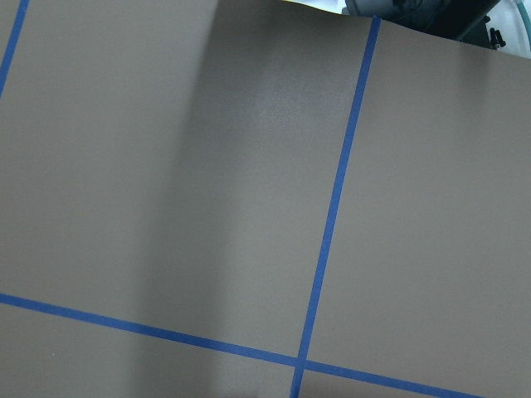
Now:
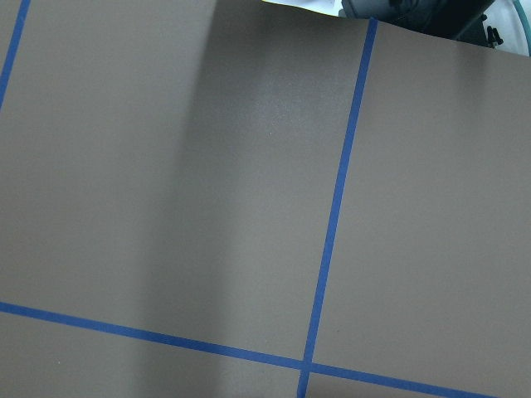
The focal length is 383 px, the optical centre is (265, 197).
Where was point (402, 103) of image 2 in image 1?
[403, 102]
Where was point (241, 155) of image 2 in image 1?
[240, 151]
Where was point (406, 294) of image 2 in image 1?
[402, 294]
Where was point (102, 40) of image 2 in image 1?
[103, 32]
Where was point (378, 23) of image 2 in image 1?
[381, 22]
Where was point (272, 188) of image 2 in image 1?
[271, 185]
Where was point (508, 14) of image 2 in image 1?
[511, 16]
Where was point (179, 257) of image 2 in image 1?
[176, 251]
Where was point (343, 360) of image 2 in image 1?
[337, 358]
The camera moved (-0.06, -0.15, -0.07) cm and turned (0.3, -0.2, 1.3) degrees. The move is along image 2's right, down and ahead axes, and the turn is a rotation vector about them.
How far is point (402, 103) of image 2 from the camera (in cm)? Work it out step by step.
Match in image 1: (403, 102)
Lens distortion: small
Without the rotation = (403, 102) rotated by (-0.3, 0.2, -1.3) degrees = (402, 101)
Shift in y = 101 - 103 = -2 px, too small to triangulate
Depth by eye ≈ 44.8 cm
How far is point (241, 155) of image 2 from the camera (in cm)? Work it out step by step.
Match in image 1: (240, 151)
Lens distortion: small
Without the rotation = (240, 151) rotated by (-0.3, 0.2, -1.3) degrees = (240, 154)
Shift in x = 240 - 241 = -1 px, too small to triangulate
Depth by eye ≈ 43.7 cm
